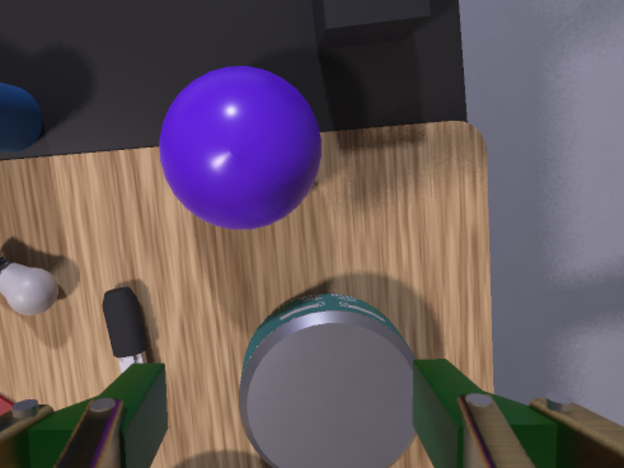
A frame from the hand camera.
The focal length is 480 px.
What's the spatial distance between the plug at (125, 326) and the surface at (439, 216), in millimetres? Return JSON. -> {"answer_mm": 163}
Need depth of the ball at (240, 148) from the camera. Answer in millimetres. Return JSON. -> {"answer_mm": 165}
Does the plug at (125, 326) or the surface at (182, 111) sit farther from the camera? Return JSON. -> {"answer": "plug at (125, 326)"}
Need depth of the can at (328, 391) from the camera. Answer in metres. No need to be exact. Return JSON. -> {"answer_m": 0.22}
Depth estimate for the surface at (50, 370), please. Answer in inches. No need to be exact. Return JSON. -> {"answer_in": 10}
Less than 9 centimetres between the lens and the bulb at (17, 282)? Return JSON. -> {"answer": false}
